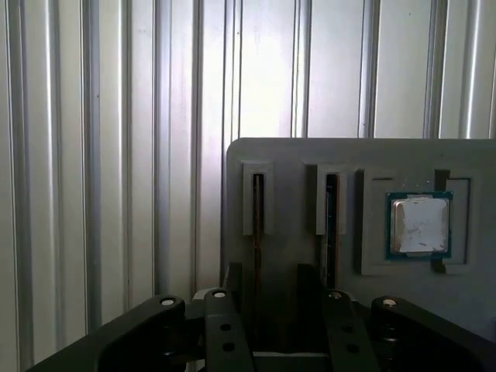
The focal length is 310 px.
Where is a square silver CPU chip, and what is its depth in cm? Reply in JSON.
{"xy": [419, 232], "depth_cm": 16.2}
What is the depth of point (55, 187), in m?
0.174
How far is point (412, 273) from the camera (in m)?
0.175
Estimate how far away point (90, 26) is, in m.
0.168
